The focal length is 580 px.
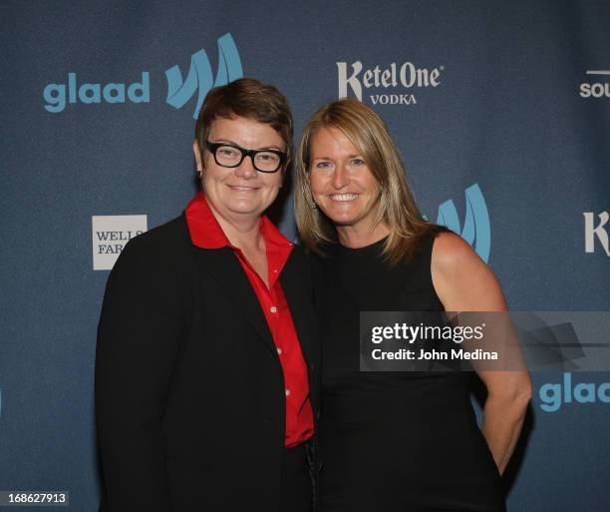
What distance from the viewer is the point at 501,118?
2.26m

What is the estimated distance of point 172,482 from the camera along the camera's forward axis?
1287 mm

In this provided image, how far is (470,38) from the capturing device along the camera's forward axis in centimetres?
224

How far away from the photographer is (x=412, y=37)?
7.36 ft

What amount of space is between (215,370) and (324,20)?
1527mm

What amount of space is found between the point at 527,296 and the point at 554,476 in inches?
28.6

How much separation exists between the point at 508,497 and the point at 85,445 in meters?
1.69

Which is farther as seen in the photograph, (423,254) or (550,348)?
(550,348)

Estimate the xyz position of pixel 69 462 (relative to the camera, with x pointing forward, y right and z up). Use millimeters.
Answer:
(2260, -918, -804)

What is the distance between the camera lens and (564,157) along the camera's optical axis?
7.43ft

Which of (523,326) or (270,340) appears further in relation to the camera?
(523,326)

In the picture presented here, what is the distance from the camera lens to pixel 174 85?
2.23 m

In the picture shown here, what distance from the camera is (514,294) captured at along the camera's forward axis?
7.48ft

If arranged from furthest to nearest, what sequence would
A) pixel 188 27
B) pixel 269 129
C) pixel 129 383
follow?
pixel 188 27 > pixel 269 129 > pixel 129 383

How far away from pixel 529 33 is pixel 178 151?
1433 millimetres

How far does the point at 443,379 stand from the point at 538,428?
1.04 metres

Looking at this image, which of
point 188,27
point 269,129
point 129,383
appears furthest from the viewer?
point 188,27

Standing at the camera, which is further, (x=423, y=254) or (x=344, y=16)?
(x=344, y=16)

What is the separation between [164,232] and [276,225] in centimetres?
99

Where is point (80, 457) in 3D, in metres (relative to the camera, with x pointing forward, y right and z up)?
(2.27, -0.88, -0.79)

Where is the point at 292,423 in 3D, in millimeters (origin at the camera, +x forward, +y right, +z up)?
(1406, -30, -406)

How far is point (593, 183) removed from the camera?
2.26 meters

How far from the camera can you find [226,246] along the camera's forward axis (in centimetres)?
137
